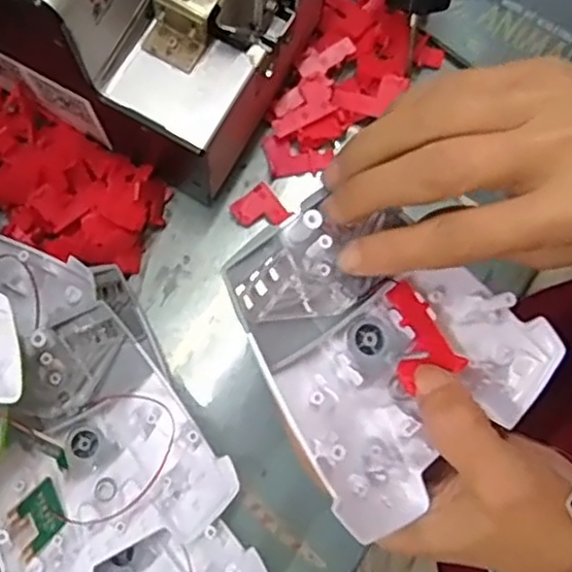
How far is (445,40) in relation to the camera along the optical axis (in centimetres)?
39.1

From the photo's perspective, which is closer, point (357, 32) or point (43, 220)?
point (43, 220)

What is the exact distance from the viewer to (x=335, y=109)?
0.37 metres

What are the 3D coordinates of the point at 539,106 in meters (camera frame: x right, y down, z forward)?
(0.077, -0.055, 0.215)

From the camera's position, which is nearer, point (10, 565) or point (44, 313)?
point (10, 565)

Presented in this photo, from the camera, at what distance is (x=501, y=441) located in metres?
0.24

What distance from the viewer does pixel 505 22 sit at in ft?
1.30

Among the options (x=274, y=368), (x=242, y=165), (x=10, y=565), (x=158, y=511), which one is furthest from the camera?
(x=242, y=165)

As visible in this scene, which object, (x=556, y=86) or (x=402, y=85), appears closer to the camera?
(x=556, y=86)

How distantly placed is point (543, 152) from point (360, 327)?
9.0 centimetres

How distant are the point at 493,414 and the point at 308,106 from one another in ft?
0.60

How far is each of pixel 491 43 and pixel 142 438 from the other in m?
0.28

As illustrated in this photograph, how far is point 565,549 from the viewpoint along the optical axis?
0.814 feet

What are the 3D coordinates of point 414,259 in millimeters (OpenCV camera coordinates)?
(41, -9, 227)

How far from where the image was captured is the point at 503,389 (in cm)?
27.0

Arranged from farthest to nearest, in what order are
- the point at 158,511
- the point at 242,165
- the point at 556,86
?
1. the point at 242,165
2. the point at 158,511
3. the point at 556,86

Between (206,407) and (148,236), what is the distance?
9.4 cm

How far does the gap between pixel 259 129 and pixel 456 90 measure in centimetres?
16.5

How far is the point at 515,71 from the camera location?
22.8 centimetres

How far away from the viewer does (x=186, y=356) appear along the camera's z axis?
35.2cm

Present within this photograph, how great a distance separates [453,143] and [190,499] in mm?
189

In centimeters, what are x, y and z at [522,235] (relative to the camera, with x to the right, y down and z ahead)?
(7.1, -1.6, 21.5)

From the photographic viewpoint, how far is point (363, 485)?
0.25m
